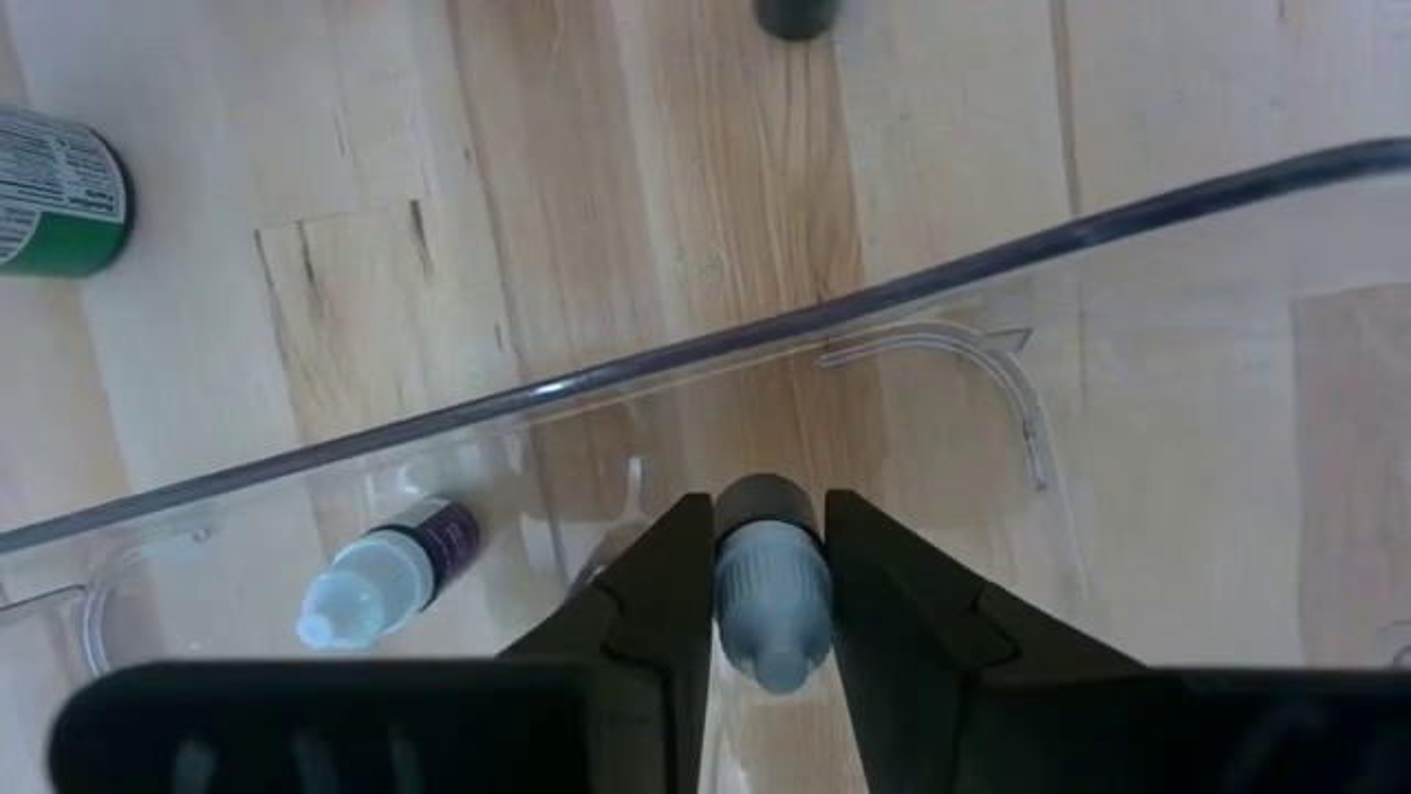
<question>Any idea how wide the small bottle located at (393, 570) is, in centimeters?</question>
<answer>1.7cm</answer>
